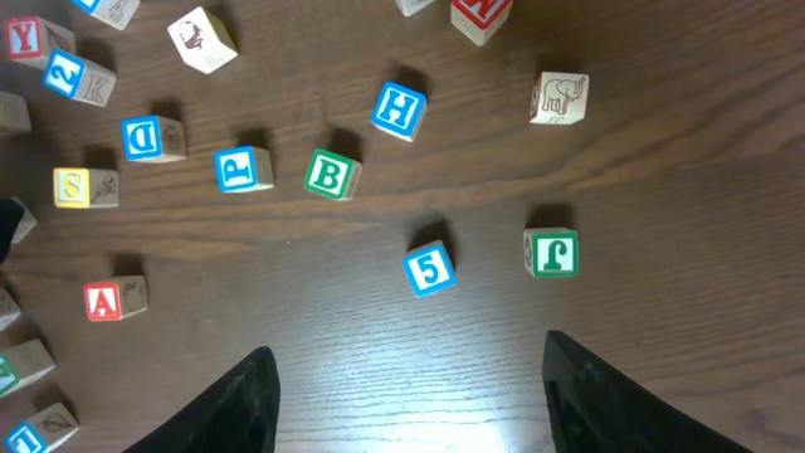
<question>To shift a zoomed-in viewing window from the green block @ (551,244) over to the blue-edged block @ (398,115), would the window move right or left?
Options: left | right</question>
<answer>left</answer>
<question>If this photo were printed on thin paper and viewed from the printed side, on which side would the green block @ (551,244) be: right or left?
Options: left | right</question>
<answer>right</answer>
